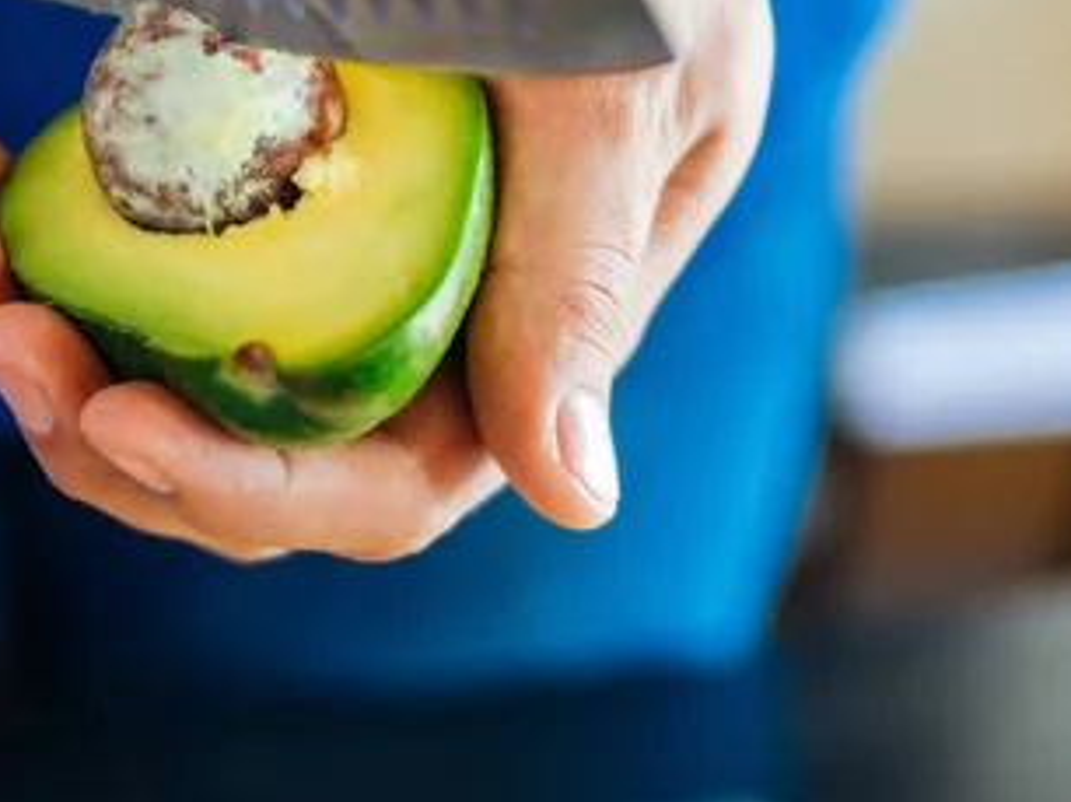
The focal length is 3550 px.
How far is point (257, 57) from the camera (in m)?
0.592
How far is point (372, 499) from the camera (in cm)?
61.5
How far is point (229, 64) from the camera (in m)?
0.591
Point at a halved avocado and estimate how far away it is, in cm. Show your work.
Location: (285, 267)
Edges: (40, 299), (491, 229)
Size in pixels = √((491 - 40)² + (299 - 229)²) = 456 px
Physical size ≈ 7.6 cm
Distance from the camera = focal length × physical size / size in pixels = 3550 × 7.6 / 456 = 59.2 cm
